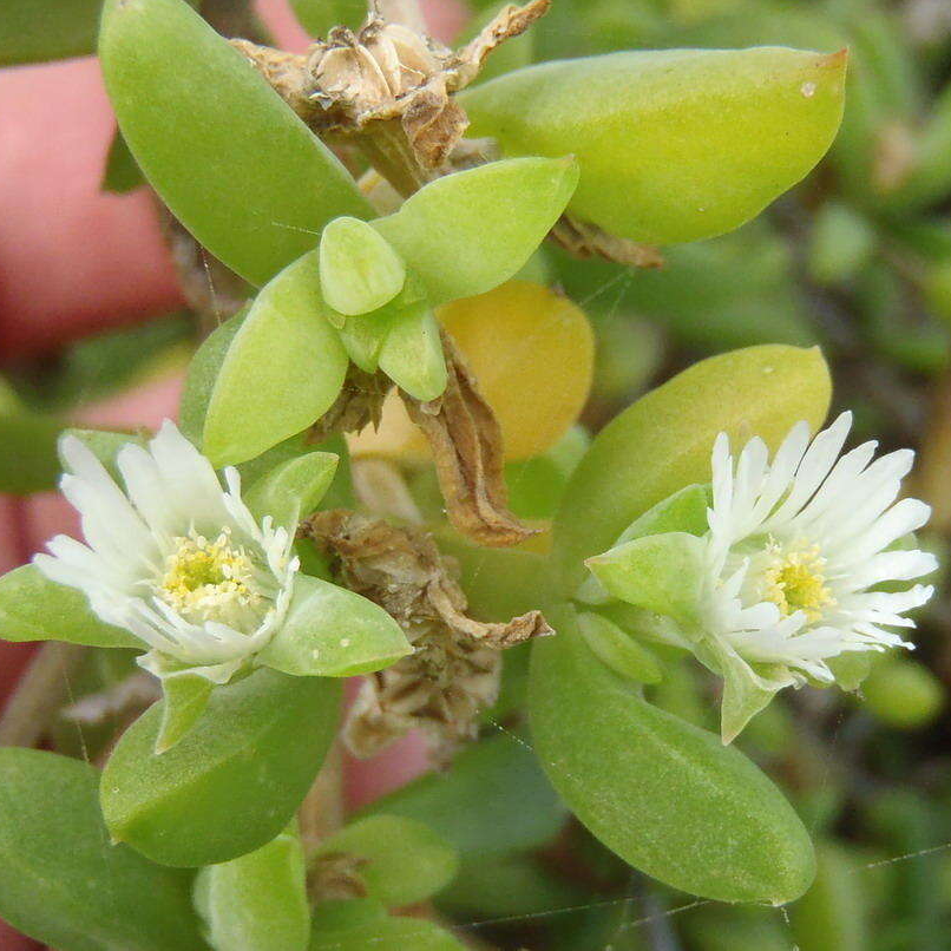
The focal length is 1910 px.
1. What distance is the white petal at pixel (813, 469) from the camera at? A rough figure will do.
10 centimetres.
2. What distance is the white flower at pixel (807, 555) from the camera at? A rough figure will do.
11 centimetres.
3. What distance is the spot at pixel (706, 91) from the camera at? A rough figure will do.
11 centimetres.
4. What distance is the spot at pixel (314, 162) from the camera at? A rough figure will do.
11 centimetres.
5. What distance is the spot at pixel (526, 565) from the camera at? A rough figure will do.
12 centimetres.
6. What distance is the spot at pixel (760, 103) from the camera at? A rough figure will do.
10 centimetres.
